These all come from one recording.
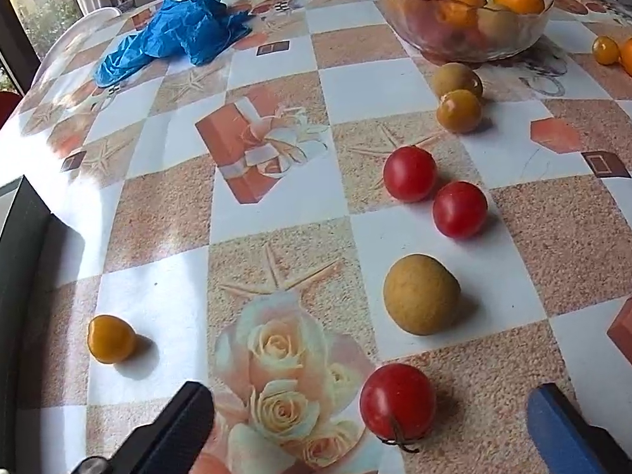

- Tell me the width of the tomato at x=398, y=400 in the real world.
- 0.9 inches
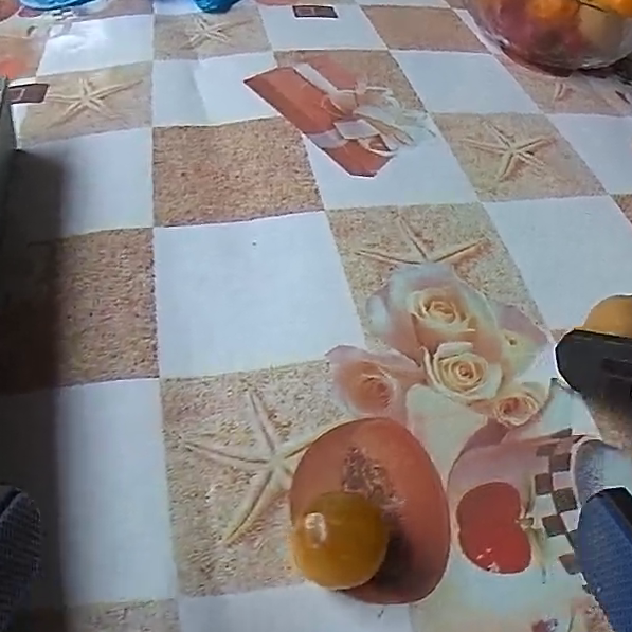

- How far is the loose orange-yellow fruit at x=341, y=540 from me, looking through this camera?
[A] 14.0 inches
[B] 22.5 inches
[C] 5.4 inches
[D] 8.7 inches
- [C] 5.4 inches
